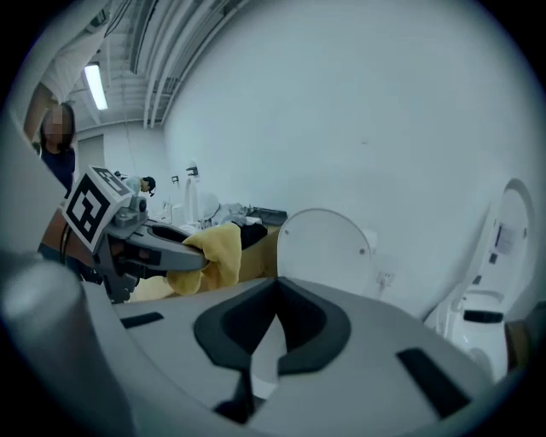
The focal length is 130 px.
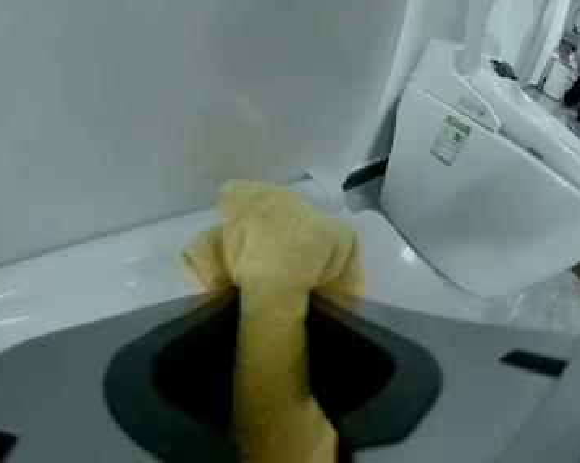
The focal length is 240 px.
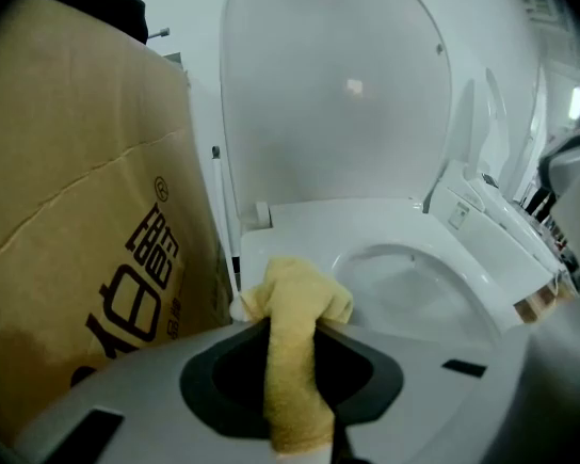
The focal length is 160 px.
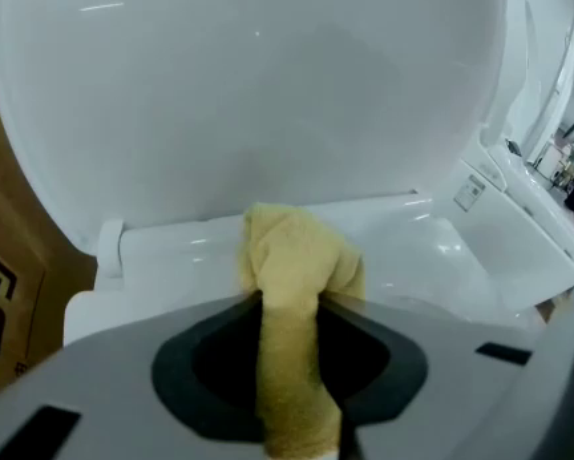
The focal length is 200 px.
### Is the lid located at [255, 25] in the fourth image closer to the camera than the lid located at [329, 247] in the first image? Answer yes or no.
Yes

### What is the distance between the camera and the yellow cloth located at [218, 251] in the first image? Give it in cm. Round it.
14 cm

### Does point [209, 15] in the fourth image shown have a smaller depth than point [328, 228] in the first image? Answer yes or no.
Yes

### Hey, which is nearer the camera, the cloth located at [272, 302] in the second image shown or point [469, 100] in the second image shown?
The cloth located at [272, 302] in the second image shown

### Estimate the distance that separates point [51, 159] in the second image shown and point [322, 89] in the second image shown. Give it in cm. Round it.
13 cm

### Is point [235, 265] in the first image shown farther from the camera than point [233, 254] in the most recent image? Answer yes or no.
Yes

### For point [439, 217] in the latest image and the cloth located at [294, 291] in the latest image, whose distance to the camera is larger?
Point [439, 217] in the latest image

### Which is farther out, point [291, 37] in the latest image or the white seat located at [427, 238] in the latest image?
The white seat located at [427, 238] in the latest image

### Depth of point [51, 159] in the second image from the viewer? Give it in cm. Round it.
6 cm

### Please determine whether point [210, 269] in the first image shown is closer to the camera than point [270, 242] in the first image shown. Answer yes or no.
Yes

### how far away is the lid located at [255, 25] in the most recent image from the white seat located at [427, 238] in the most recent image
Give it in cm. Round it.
21 cm

